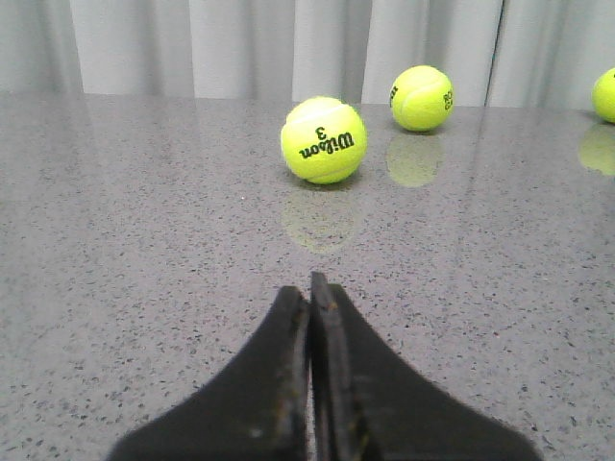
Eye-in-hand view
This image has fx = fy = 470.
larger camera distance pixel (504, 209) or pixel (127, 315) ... pixel (504, 209)
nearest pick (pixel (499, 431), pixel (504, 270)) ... pixel (499, 431)
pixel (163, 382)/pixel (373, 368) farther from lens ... pixel (163, 382)
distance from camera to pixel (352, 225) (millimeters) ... 322
